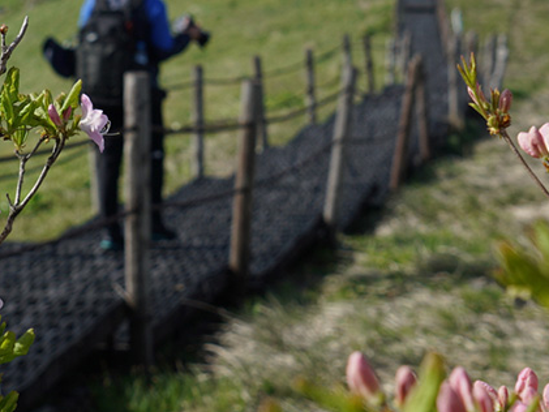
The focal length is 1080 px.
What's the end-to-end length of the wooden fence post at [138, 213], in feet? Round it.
approx. 4 ft

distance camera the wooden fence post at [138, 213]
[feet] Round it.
approx. 15 ft

